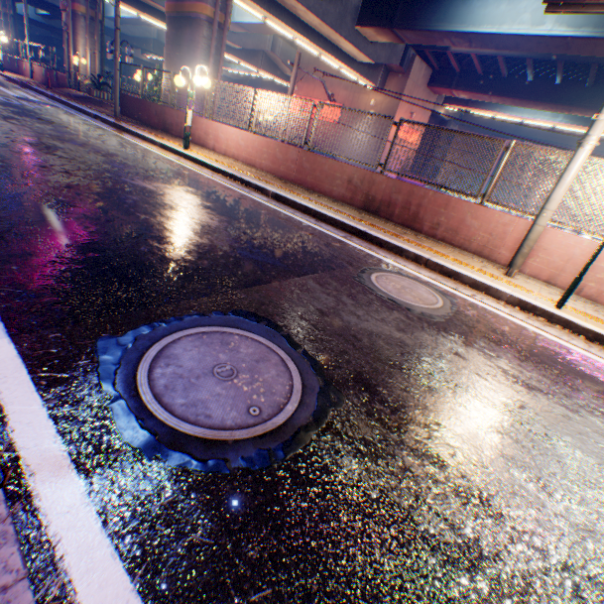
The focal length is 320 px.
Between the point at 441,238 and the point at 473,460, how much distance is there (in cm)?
626

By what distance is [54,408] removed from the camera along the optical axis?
156 centimetres

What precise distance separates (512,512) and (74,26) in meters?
31.6

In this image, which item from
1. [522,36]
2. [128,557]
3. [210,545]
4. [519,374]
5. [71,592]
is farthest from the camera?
[522,36]

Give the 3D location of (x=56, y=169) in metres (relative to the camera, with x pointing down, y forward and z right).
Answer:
(-2.22, 5.22, -4.10)

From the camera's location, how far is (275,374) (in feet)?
7.26

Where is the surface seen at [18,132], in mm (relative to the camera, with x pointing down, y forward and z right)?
(-3794, 6979, -6342)

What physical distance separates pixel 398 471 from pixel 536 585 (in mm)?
693

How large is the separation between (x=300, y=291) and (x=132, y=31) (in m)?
53.2

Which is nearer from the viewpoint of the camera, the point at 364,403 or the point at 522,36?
the point at 364,403

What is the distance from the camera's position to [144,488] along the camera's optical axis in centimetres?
135

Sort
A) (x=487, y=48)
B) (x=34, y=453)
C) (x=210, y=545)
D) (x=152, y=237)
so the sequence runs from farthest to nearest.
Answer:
1. (x=487, y=48)
2. (x=152, y=237)
3. (x=34, y=453)
4. (x=210, y=545)

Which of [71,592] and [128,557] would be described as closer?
[71,592]

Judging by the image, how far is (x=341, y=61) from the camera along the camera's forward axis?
20990mm

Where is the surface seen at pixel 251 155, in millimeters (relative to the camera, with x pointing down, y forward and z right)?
(-4948, 10613, -1707)

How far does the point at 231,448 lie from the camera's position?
1.63 meters

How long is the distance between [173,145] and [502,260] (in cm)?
1043

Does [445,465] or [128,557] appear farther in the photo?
[445,465]

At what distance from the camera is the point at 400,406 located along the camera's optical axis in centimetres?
227

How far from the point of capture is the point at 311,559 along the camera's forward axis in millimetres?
1294

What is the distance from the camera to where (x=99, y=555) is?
44.3 inches

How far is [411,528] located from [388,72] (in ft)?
102

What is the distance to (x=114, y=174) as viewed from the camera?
19.6ft
